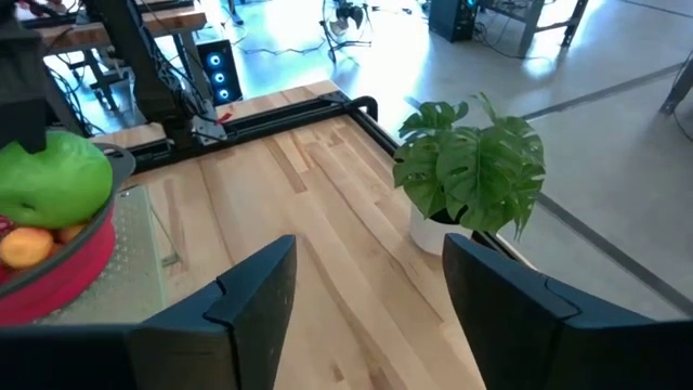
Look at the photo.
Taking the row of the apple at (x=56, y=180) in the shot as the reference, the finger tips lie below it.
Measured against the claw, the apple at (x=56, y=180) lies left.
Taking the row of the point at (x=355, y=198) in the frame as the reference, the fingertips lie below it.
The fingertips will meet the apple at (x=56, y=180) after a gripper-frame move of 23.6 cm to the left, 3.1 cm down and 16.3 cm forward.
